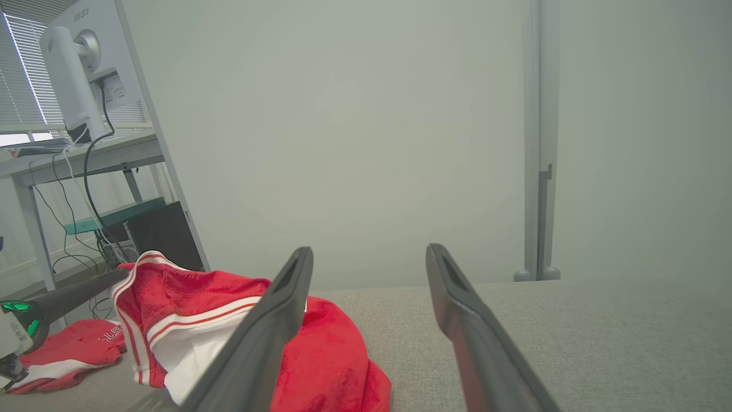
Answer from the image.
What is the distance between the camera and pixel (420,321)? It's roughly 38.5 centimetres from the lens.
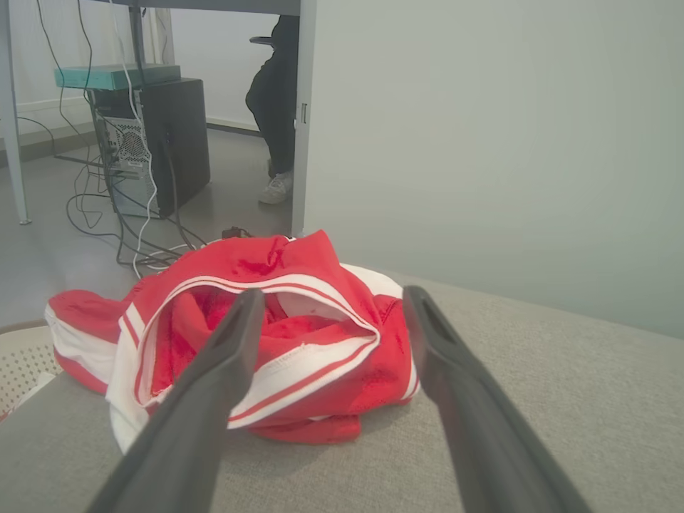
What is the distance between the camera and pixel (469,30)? It's roughly 54.0 centimetres from the lens.
